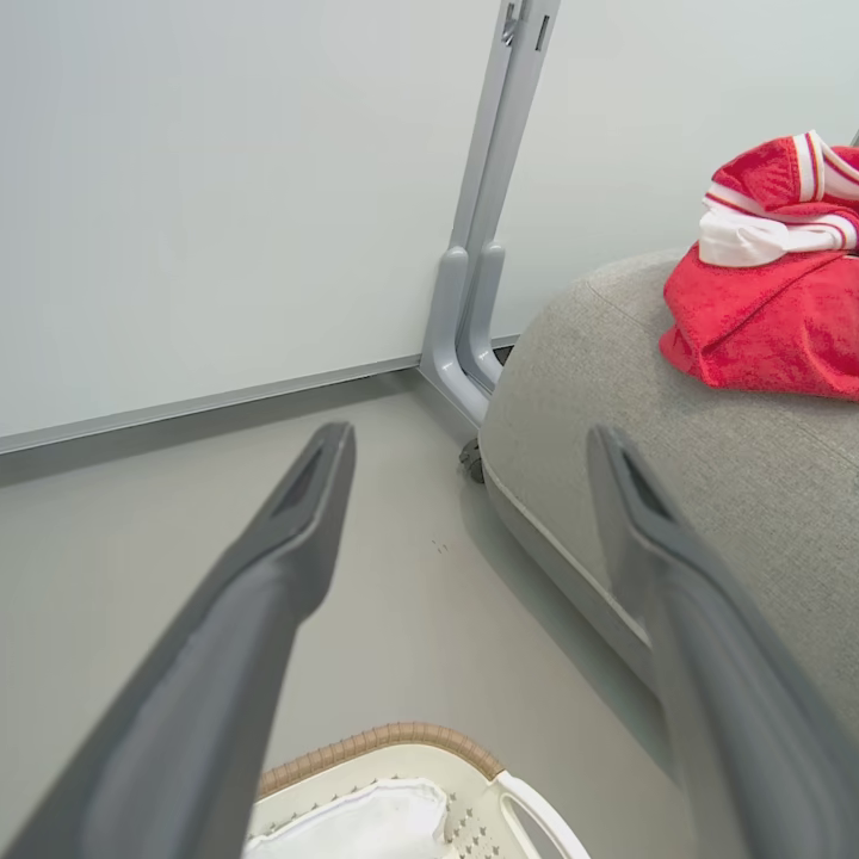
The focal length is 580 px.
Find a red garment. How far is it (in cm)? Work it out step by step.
Pixel: (790, 323)
Edge pixels: (783, 392), (812, 134)
Size in pixels = sqrt((812 - 783)^2 + (392 - 134)^2) = 260 px
Physical size: about 17.4 cm
Depth = focal length * physical size / size in pixels = 580 * 17.4 / 260 = 38.8 cm
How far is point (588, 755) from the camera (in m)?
0.505
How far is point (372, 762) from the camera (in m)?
0.346
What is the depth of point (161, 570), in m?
0.549
